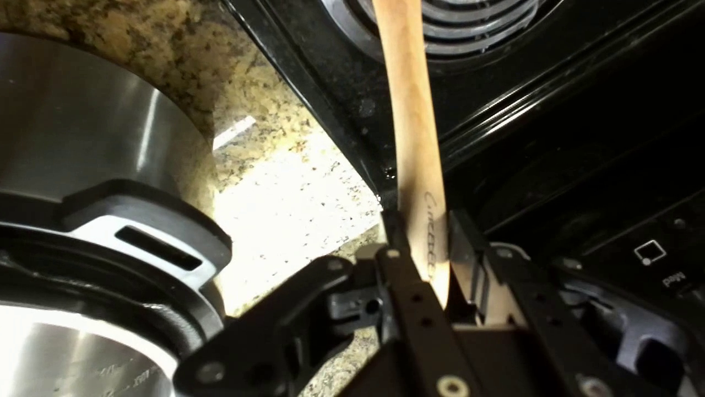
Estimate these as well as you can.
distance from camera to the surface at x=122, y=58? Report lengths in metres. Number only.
0.30

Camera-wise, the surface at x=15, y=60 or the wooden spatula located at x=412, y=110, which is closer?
wooden spatula located at x=412, y=110

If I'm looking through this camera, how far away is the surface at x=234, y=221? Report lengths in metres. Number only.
0.44

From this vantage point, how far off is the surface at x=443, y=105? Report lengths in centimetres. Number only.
34

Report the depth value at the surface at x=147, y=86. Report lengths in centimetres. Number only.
27

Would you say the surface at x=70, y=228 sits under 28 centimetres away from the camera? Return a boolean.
true

